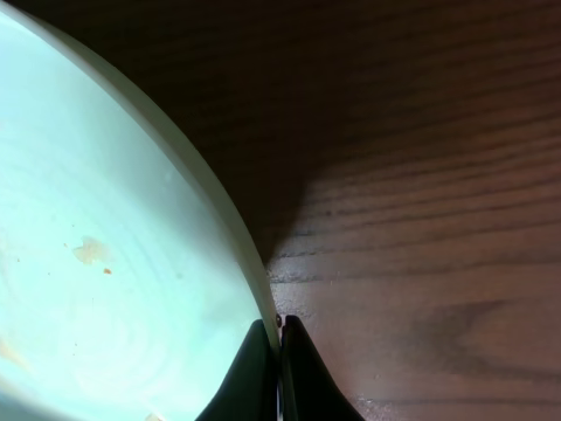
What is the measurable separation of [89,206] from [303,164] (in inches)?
2.71

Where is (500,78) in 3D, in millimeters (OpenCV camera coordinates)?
(66, -39, 115)

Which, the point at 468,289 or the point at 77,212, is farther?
the point at 468,289

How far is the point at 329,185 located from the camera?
0.427ft

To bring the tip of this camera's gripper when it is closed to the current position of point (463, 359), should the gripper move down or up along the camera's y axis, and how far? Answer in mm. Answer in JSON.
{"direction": "down", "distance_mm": 28}

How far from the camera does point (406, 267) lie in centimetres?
14.3

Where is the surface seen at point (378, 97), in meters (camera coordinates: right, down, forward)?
(0.030, -0.035, 0.117)

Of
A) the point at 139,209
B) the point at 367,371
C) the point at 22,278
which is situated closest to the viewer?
the point at 139,209

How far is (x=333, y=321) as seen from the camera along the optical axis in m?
0.155

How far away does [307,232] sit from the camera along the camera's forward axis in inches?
5.43

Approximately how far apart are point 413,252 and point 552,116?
0.198 ft

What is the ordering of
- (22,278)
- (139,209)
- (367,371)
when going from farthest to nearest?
1. (367,371)
2. (22,278)
3. (139,209)

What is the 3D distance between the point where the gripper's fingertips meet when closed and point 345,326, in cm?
6.9

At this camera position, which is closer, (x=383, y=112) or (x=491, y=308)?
(x=383, y=112)

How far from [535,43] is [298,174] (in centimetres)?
7.8

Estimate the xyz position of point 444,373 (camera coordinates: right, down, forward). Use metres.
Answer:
(0.071, 0.070, 0.165)

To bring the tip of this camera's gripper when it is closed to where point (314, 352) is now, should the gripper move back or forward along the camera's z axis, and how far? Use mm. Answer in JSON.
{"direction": "back", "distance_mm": 20}

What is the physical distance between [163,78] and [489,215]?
0.388 ft

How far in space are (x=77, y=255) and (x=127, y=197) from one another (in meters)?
0.034

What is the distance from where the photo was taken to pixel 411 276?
5.69 inches

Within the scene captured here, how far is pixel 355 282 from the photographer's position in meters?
0.147

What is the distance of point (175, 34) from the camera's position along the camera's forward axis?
4.36 inches

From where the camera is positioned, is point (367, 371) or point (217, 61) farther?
point (367, 371)

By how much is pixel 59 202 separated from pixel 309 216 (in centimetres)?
8.2

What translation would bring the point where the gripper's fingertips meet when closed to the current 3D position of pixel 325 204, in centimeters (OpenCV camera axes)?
(1.9, -3.7, 3.8)

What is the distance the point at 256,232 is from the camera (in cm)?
13.9

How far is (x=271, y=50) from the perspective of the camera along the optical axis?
11.2cm
